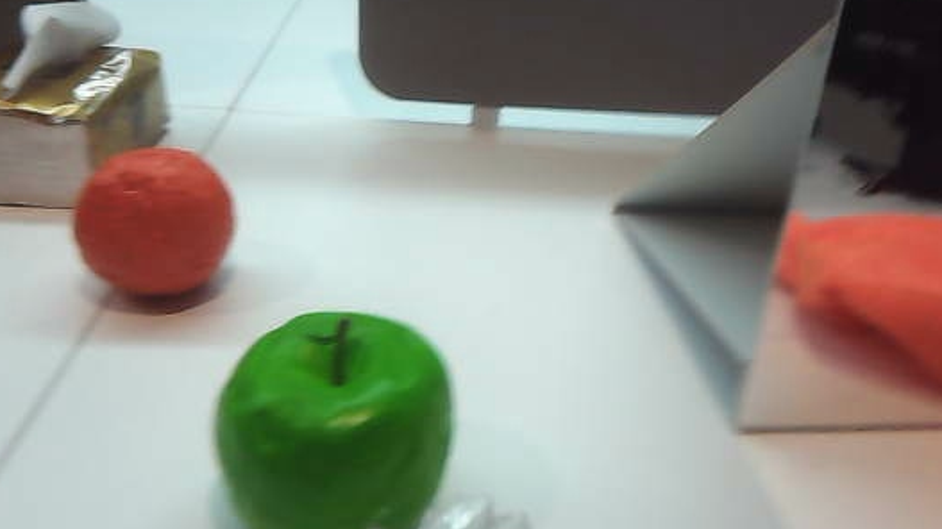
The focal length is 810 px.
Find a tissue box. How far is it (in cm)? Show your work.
Pixel: (40, 125)
Edge pixels: (31, 84), (55, 206)
Span in the image = √((55 - 31)² + (206 - 84)²) = 124 px
Physical span ≈ 7.2 cm
Distance from the camera = focal length × physical span / span in the image = 810 × 7.2 / 124 = 47.0 cm
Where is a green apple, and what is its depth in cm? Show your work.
Pixel: (336, 433)
Edge pixels: (213, 436), (453, 436)
Span in the image = 453 - 213 = 240 px
Physical span ≈ 7.7 cm
Distance from the camera = focal length × physical span / span in the image = 810 × 7.7 / 240 = 26.0 cm
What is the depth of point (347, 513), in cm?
25.0
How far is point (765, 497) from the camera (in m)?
0.324
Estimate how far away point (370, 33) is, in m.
0.604
